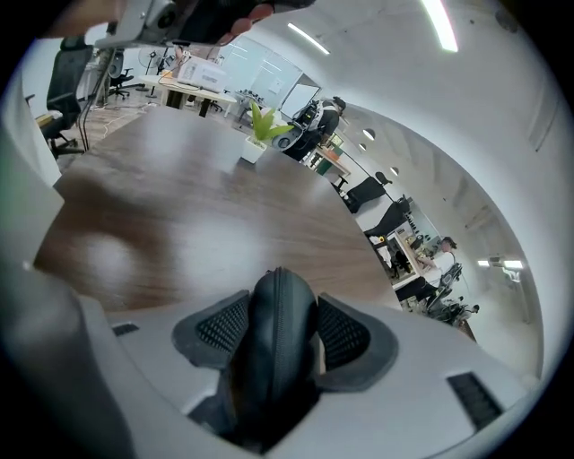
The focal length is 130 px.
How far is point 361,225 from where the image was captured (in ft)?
6.89

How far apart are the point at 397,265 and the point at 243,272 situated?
4.20 meters

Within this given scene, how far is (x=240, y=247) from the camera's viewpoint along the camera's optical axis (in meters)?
0.17

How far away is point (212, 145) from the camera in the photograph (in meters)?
0.28

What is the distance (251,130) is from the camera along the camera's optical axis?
3.29 meters

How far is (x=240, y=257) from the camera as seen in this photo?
160mm

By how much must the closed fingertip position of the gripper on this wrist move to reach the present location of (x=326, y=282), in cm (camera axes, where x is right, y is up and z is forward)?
(8.0, -4.8, 11.2)

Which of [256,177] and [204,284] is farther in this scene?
[256,177]

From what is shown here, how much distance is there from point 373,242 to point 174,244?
187.9cm

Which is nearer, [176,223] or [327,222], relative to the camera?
[176,223]

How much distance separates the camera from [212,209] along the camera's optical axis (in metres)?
0.18

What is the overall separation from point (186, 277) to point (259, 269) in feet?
0.28

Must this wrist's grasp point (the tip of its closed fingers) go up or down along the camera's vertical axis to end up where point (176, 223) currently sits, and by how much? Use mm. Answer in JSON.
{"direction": "up", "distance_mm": 54}

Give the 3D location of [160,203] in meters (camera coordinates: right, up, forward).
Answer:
(-0.156, 0.027, 0.132)

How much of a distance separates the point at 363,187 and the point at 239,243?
239.8 cm

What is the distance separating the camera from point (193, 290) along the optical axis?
107 millimetres

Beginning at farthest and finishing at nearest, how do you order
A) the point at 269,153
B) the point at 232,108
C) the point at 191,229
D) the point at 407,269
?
the point at 232,108, the point at 407,269, the point at 269,153, the point at 191,229

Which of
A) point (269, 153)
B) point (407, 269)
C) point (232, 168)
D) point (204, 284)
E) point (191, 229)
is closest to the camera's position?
point (204, 284)

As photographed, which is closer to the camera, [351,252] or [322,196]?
[351,252]

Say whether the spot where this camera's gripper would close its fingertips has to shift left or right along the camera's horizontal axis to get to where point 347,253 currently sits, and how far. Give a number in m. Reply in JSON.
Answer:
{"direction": "right", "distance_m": 0.167}

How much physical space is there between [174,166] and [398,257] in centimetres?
389.4

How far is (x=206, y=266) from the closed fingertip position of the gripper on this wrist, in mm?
80

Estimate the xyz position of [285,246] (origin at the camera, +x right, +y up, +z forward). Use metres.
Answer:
(0.002, -0.036, 0.215)

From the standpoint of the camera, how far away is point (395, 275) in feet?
9.32

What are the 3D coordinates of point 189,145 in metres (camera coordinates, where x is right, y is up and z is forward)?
(-0.201, 0.168, 0.227)

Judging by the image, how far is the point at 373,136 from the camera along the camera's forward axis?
376.0 centimetres

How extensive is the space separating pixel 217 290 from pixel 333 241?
0.27m
